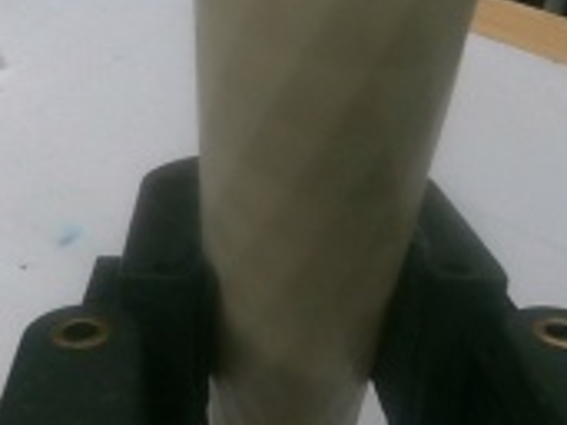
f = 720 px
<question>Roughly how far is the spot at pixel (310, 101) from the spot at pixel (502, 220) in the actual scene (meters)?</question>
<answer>~0.278 meters</answer>
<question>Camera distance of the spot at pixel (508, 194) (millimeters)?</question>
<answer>~340 millimeters</answer>
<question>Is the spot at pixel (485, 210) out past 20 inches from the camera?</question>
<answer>no</answer>
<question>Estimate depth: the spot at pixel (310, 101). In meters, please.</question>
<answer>~0.065 meters</answer>
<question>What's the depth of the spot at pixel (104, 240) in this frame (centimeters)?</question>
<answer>~29.2 centimeters</answer>
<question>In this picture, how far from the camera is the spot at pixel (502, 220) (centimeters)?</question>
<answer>~32.7 centimeters</answer>
